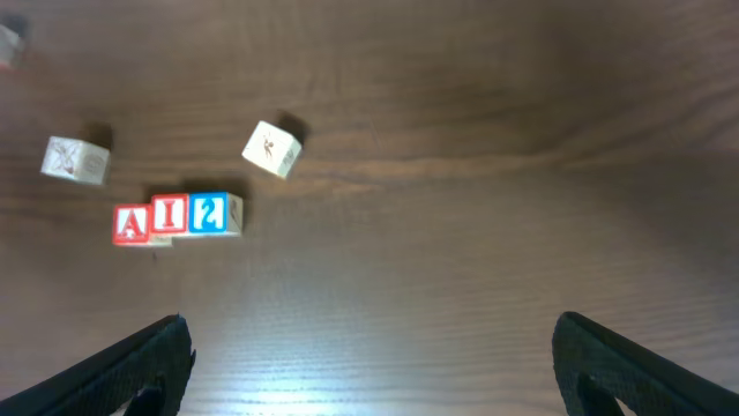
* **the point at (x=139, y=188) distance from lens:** 0.317 metres
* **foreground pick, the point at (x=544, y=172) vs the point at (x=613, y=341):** the point at (x=613, y=341)
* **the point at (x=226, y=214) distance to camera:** 0.277 metres
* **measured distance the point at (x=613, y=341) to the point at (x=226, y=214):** 0.255 metres
